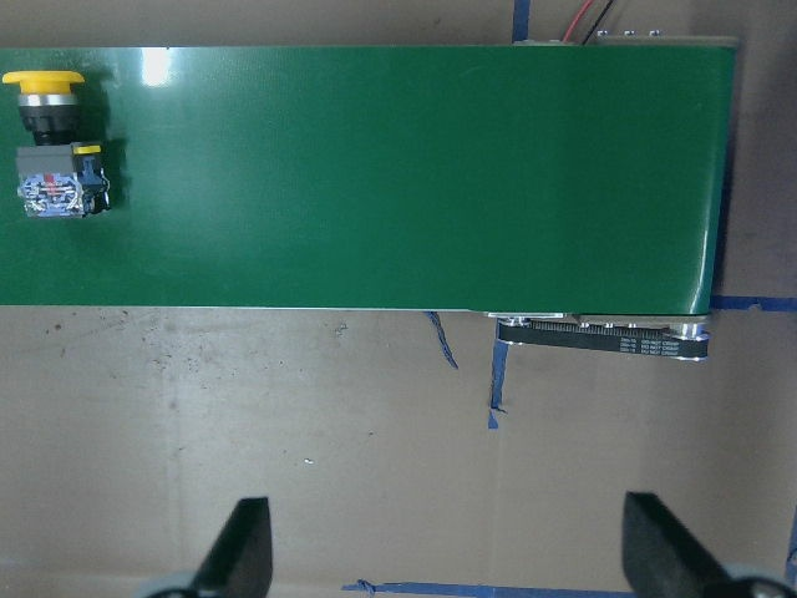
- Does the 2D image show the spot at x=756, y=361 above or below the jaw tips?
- above
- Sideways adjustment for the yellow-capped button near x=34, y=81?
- left by 0.211 m
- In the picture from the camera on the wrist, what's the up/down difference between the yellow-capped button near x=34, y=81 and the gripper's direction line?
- up by 0.158 m
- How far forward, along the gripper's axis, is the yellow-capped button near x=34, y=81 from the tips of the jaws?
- 0.170 m
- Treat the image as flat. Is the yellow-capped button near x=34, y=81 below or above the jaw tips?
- above
